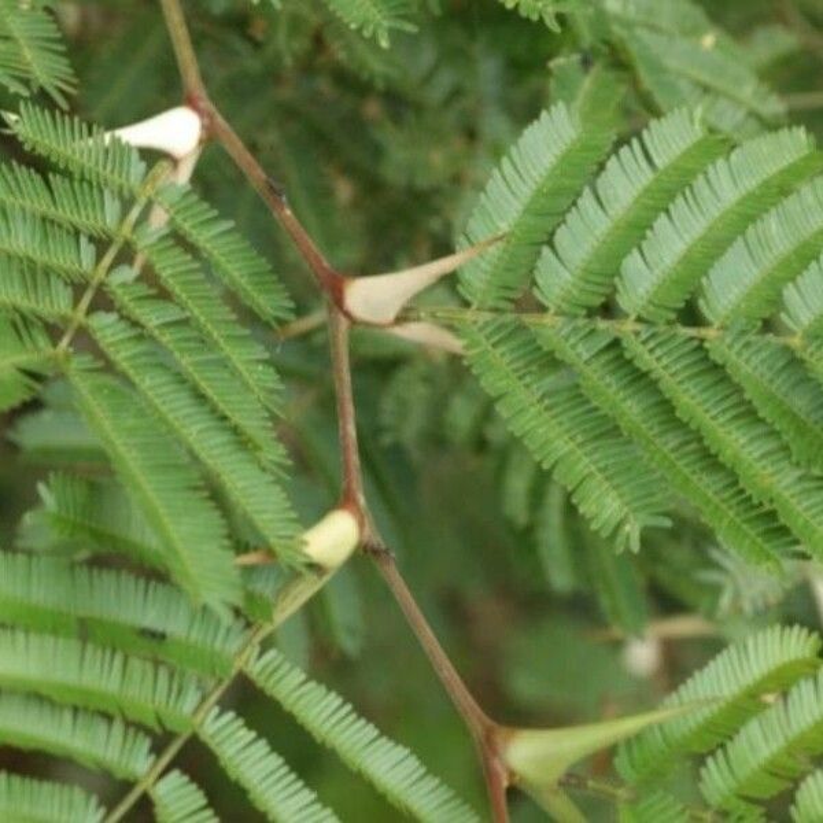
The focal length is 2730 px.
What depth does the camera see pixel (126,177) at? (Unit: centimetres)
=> About 30.8 cm.
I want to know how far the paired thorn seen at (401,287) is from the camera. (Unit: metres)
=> About 0.313 m.
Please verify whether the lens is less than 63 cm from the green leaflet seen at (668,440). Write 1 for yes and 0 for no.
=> 1
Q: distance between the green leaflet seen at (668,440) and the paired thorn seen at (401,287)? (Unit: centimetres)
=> About 3.5 cm.
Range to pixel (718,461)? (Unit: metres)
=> About 0.307 m.
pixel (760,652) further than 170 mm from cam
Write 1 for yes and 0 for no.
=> 1
